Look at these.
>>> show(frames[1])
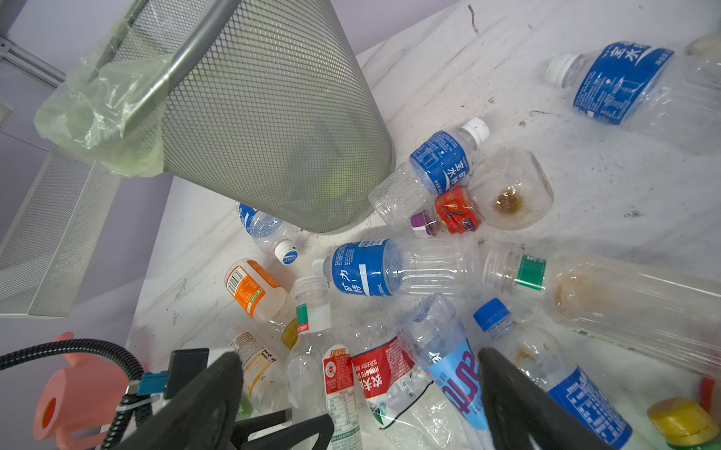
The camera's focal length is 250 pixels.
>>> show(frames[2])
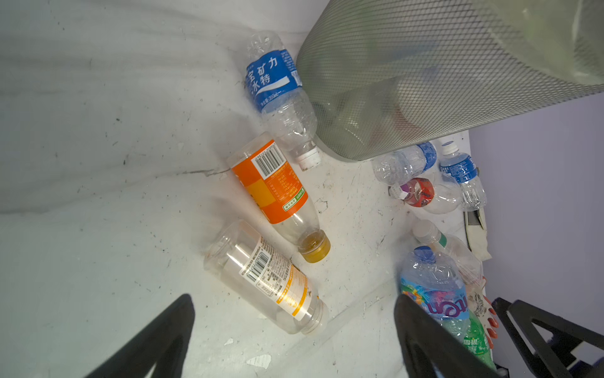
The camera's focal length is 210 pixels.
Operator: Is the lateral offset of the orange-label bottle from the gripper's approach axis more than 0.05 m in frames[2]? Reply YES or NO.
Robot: NO
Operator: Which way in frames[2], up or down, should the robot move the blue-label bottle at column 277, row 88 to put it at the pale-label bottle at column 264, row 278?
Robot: down
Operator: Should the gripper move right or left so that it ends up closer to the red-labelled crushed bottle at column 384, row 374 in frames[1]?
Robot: right
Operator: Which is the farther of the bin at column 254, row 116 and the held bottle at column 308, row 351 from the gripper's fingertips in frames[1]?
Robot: the held bottle
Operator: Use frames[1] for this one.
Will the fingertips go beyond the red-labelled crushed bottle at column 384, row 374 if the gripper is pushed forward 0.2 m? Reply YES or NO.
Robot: YES
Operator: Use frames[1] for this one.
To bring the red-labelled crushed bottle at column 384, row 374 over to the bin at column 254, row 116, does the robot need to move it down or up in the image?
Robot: up
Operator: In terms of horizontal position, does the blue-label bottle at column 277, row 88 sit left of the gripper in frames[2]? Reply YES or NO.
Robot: YES
